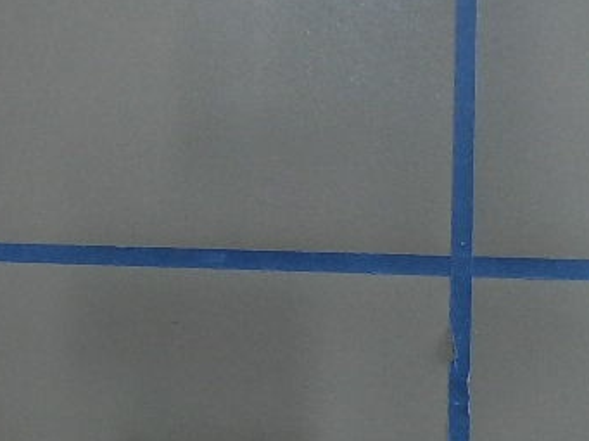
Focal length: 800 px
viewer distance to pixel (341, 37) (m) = 0.409
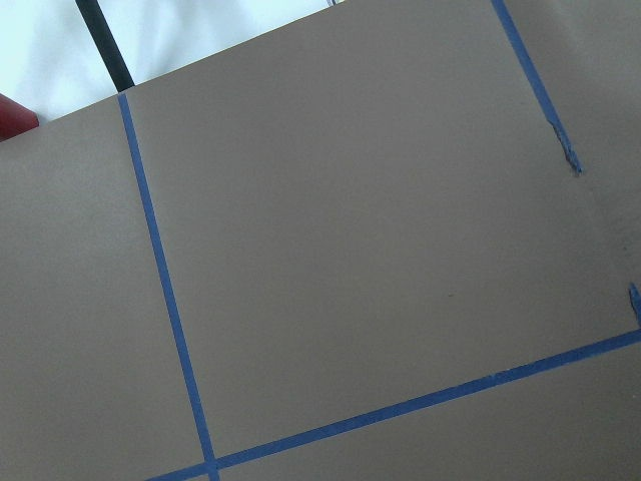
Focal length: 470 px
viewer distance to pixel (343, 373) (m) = 0.428
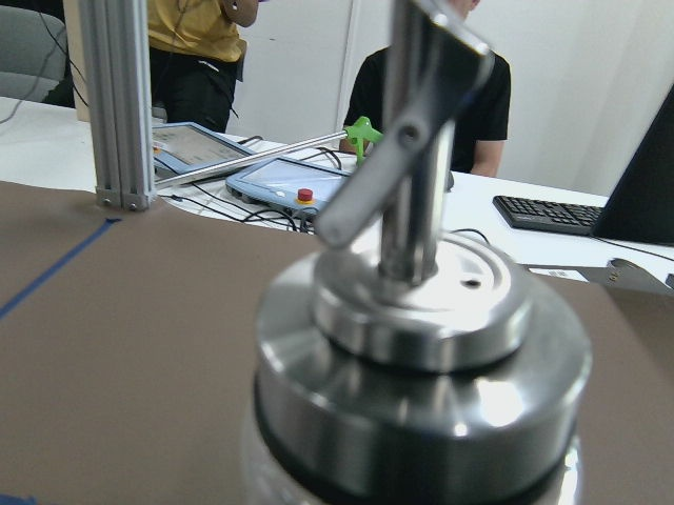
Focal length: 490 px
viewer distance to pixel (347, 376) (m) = 0.159
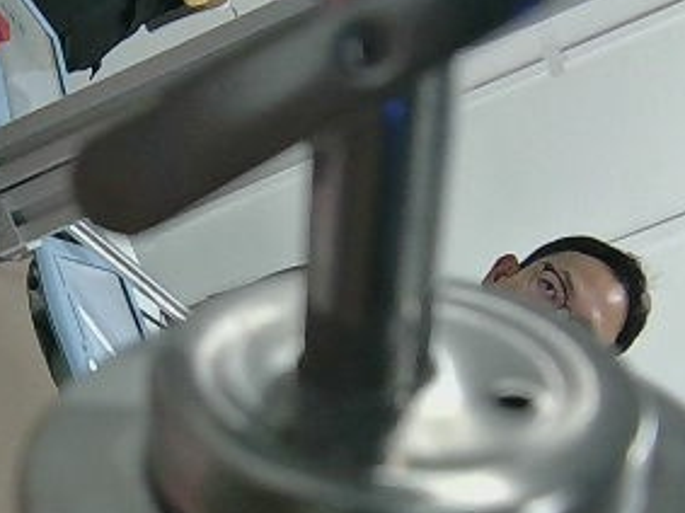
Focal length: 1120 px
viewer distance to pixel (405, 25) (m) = 0.125
